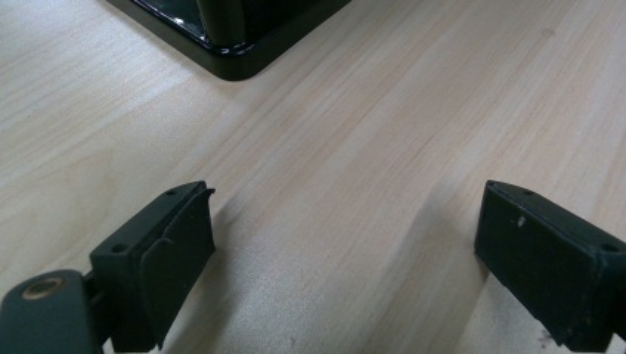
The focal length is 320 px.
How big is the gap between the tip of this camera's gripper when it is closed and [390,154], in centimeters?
2.5

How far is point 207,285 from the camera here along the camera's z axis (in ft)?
0.317

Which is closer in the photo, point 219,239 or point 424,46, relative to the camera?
point 219,239

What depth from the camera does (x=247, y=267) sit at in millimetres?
99

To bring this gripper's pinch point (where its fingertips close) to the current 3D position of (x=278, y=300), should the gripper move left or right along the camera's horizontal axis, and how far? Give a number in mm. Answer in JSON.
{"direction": "left", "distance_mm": 20}

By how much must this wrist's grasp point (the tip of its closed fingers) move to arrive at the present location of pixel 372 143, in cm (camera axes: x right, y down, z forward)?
(1.3, -2.0, 0.7)

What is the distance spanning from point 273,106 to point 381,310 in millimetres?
84

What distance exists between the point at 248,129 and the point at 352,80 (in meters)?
0.048

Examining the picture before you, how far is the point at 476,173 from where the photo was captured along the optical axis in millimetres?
115

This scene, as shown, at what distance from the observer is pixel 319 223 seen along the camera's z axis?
0.347 ft

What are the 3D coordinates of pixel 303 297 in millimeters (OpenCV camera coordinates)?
(-3, 36, 95)

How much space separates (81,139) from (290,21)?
95 mm

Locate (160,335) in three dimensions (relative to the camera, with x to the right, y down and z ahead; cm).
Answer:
(-3.1, 3.2, 6.5)

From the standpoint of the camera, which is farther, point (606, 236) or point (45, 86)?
point (45, 86)

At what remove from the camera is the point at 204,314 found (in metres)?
0.093

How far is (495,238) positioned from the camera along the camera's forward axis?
0.267 feet

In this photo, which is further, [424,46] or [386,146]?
[424,46]

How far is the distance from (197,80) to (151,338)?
0.342 feet

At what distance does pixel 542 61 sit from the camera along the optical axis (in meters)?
0.141

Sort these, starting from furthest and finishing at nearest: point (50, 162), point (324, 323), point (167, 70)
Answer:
point (167, 70) → point (50, 162) → point (324, 323)

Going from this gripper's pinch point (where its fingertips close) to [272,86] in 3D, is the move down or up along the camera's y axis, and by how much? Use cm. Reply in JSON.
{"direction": "up", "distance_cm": 4.5}

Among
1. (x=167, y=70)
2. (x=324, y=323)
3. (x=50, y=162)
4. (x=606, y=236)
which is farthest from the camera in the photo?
(x=167, y=70)

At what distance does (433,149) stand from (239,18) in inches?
3.43

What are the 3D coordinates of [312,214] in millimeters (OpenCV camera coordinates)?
(0, 12, 107)

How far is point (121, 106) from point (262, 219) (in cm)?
7.7

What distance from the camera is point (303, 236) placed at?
104 mm

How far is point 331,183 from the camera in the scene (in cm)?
11.3
